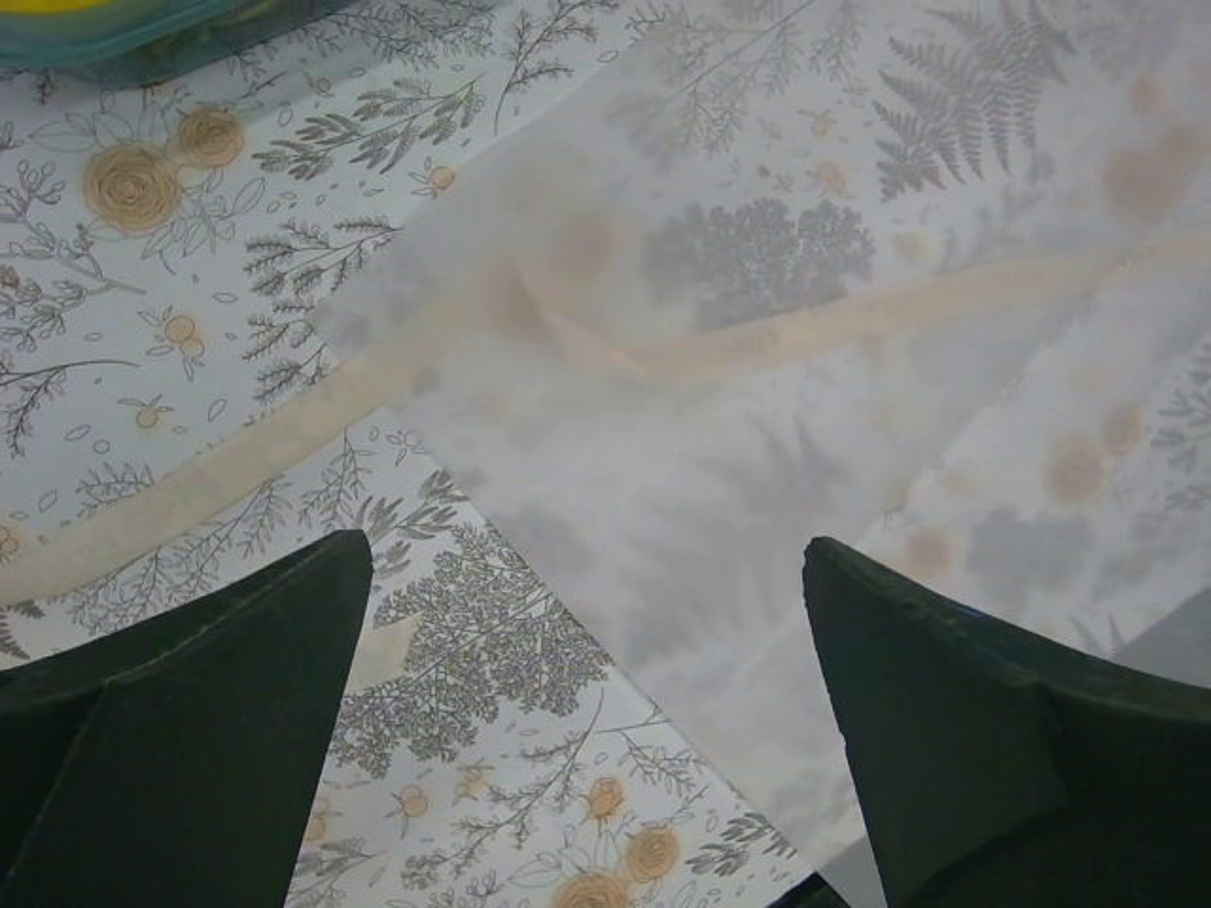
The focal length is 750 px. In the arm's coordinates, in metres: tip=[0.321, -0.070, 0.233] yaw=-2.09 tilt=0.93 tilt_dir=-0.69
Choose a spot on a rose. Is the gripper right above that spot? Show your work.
Rose: at (133, 190)
Where the gripper would land: (493, 513)
Gap right in the picture ≈ -0.162 m
Gap up in the picture ≈ 0.145 m
Picture right, in the arm's axes = (cos(yaw), sin(yaw)) = (cos(-2.09), sin(-2.09)) = (-0.496, -0.868)
Picture up, in the arm's axes = (-sin(yaw), cos(yaw)) = (0.868, -0.496)
Move = gap right * picture right + gap up * picture up = -0.162 * (-0.496, -0.868) + 0.145 * (0.868, -0.496) = (0.206, 0.069) m
New position = tip + move = (0.321, -0.070) + (0.206, 0.069) = (0.527, -0.001) m
Length of the move = sqrt(0.206^2 + 0.069^2) = 0.217 m
Lined up (within 0.02 m)? 0.217 >= 0.02, so no
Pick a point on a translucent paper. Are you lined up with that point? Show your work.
Translucent paper: at (877, 301)
Where the gripper would land: (493, 513)
Gap right in the picture ≈ 0.204 m
Gap up in the picture ≈ 0.113 m
Picture right, in the arm's axes = (cos(yaw), sin(yaw)) = (cos(-2.09), sin(-2.09)) = (-0.496, -0.868)
Picture up, in the arm's axes = (-sin(yaw), cos(yaw)) = (0.868, -0.496)
Move = gap right * picture right + gap up * picture up = 0.204 * (-0.496, -0.868) + 0.113 * (0.868, -0.496) = (-0.003, -0.233) m
New position = tip + move = (0.321, -0.070) + (-0.003, -0.233) = (0.318, -0.303) m
Length of the move = sqrt((-0.003)^2 + (-0.233)^2) = 0.233 m
Lined up (within 0.02 m)? 0.233 >= 0.02, so no
